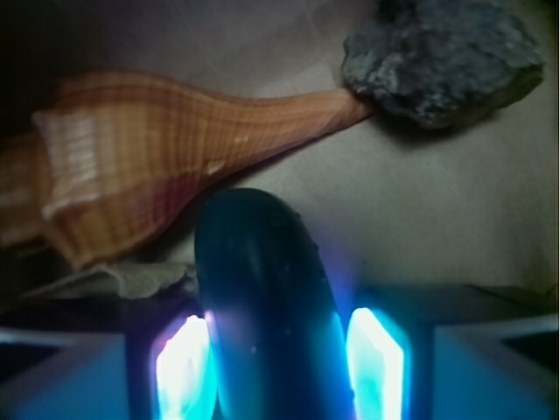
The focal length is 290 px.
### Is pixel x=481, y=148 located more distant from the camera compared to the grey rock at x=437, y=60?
Yes

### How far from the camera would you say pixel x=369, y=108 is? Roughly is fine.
64 millimeters

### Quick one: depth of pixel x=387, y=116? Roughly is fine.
66 millimeters

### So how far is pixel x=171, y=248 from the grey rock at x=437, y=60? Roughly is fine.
61 millimeters

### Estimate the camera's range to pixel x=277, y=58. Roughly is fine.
63 millimeters

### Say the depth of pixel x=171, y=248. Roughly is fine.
64 millimeters

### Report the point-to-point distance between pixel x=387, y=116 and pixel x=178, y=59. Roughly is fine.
48 millimeters

